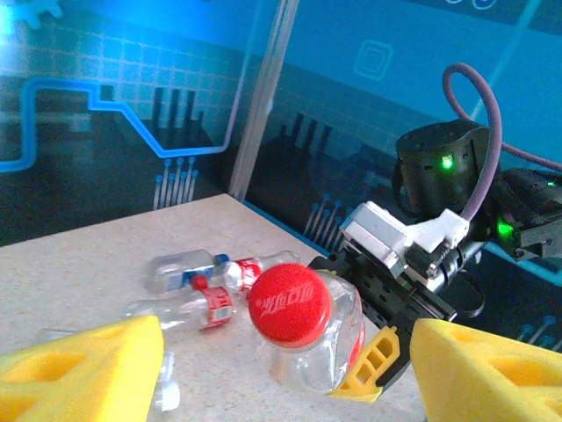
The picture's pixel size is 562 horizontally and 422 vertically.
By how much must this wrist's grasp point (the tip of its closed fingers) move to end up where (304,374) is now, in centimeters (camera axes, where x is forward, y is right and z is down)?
(7.0, 1.0, 4.4)

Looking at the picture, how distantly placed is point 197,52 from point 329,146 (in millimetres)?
376

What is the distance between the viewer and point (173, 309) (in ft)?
1.69

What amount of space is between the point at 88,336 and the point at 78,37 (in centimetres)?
61.8

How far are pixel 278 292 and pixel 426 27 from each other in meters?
0.75

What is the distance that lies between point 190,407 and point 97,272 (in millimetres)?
301

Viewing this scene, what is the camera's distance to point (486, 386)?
0.198ft

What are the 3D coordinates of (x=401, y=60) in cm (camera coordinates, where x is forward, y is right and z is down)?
(72.5, 25.8, -32.1)

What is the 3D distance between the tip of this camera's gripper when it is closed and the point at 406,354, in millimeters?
164

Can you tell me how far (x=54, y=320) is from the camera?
0.50 metres

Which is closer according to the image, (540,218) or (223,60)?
(540,218)

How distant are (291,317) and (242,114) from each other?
86.8 centimetres

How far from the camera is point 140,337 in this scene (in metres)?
0.08

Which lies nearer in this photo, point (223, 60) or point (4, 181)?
point (4, 181)

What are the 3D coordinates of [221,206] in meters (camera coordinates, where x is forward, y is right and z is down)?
(0.962, -0.166, -0.012)

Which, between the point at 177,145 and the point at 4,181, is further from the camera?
the point at 177,145

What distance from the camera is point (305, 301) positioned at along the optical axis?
0.403ft

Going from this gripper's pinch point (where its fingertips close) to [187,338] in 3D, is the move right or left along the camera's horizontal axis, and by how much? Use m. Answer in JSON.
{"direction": "left", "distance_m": 0.149}

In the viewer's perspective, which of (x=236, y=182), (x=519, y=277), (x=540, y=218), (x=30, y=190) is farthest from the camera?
(x=236, y=182)

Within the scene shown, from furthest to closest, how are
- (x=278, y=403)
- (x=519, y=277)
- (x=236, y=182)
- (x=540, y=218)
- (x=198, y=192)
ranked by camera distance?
(x=236, y=182) → (x=198, y=192) → (x=519, y=277) → (x=278, y=403) → (x=540, y=218)

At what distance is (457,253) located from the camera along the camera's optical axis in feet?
0.91

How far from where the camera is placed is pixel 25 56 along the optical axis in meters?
0.49

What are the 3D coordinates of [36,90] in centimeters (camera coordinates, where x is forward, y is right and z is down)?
(52.6, -38.1, -18.6)

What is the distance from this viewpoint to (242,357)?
537mm

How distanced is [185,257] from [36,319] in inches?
9.38

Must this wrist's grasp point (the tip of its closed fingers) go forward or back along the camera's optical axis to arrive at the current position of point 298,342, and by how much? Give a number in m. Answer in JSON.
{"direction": "forward", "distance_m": 0.028}

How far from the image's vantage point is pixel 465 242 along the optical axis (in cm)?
28.4
